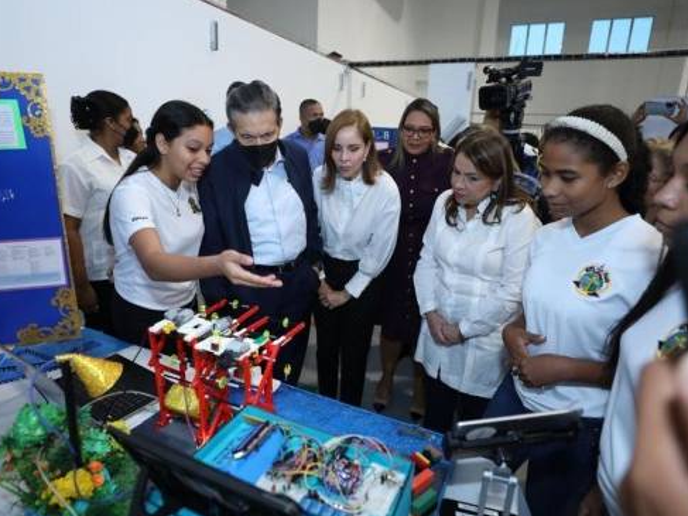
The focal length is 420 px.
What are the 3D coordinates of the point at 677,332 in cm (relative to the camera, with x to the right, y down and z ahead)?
(59, 13, 76)

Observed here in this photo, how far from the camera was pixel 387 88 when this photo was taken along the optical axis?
7.68 meters

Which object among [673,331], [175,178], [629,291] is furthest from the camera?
[175,178]

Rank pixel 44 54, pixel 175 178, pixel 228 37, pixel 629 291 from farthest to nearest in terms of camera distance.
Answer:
pixel 228 37, pixel 44 54, pixel 175 178, pixel 629 291

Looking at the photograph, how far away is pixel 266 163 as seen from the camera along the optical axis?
1608 mm

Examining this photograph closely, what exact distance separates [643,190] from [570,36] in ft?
33.7

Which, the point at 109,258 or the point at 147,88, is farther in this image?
the point at 147,88

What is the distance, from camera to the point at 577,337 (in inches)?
43.4

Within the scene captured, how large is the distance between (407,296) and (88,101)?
1855mm

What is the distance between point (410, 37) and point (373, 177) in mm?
9246

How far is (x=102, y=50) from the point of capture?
2340 millimetres

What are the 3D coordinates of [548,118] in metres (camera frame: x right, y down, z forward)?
(4.75, -3.25, 9.81)

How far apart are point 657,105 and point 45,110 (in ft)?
11.4

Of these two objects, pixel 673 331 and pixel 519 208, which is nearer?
pixel 673 331

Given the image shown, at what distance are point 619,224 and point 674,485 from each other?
3.24 ft

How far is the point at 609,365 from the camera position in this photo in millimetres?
1039

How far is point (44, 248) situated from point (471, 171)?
1.69 m

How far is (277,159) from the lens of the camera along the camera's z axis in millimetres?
1656

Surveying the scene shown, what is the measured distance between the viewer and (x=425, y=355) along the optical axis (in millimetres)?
1766

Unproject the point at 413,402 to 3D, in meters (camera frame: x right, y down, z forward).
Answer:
(0.40, 0.85, 2.49)

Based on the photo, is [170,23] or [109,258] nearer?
[109,258]

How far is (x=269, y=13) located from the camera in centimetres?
594

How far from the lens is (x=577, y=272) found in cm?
110
